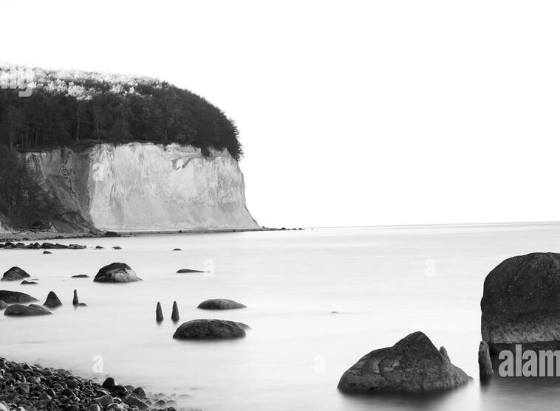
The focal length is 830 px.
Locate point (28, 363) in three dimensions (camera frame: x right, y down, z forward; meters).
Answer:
(-5.18, 3.26, 17.38)

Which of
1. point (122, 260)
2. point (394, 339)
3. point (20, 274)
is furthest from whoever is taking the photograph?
point (122, 260)

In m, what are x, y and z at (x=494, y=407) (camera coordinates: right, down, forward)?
(3.45, 3.26, 13.20)

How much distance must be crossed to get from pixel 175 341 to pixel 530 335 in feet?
29.1

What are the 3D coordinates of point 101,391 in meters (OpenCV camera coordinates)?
(-2.83, 2.96, 13.34)

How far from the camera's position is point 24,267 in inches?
1978

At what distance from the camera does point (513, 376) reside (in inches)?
609

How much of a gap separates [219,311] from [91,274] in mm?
18215

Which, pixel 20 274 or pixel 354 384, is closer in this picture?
pixel 354 384

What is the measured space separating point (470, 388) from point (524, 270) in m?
3.70

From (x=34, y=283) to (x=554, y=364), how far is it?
2720 cm

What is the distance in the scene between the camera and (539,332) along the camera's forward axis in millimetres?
16814

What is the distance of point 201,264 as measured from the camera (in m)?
58.4

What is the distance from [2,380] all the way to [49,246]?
6432 centimetres

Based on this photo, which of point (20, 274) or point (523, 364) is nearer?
point (523, 364)

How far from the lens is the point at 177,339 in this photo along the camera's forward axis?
2126cm

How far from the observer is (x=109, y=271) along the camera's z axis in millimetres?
40129

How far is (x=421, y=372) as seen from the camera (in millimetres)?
14095

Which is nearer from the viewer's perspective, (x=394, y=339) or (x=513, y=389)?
(x=513, y=389)

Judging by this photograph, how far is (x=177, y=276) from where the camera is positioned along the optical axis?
45.1m

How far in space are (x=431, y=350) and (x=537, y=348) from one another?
3.36m

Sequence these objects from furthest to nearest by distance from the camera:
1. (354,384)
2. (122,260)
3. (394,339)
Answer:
(122,260) → (394,339) → (354,384)

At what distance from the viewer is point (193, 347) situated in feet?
65.6
